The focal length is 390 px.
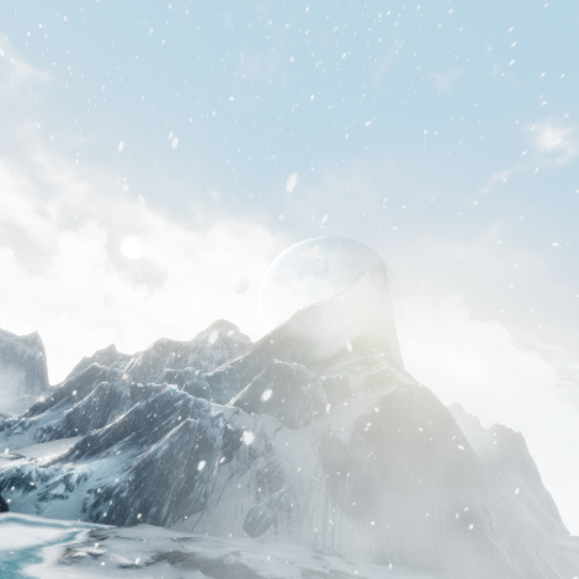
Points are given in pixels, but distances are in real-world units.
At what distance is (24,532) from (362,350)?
31.1 m

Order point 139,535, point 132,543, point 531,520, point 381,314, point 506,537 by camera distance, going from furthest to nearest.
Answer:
point 381,314, point 531,520, point 506,537, point 139,535, point 132,543

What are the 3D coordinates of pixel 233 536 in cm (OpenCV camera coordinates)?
(-225, 1033, 1589)

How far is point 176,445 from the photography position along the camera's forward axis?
18.2 meters

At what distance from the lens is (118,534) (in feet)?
42.2

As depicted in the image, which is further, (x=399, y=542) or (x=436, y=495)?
(x=436, y=495)

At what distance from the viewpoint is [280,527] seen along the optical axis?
1654cm

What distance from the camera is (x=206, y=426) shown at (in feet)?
66.7

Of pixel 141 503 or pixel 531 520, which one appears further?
pixel 531 520

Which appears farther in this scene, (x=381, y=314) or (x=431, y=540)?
(x=381, y=314)

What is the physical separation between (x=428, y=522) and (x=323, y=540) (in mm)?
5938

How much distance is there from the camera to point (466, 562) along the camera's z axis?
56.3 feet

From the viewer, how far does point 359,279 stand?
6012 centimetres

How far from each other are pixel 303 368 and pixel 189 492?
1296 centimetres

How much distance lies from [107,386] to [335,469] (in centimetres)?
1967

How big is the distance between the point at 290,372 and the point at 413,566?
44.9 feet

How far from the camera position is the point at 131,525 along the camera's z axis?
48.4 feet

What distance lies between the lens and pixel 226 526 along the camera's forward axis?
16.4m

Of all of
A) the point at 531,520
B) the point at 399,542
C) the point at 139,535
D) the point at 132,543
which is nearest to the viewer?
the point at 132,543

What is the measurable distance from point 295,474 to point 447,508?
8107 mm

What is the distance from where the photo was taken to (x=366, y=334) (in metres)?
41.8

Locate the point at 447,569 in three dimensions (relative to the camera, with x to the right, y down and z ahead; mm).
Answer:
(7241, 12906, 16856)

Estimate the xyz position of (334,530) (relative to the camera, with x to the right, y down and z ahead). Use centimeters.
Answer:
(208, 1099, 1706)
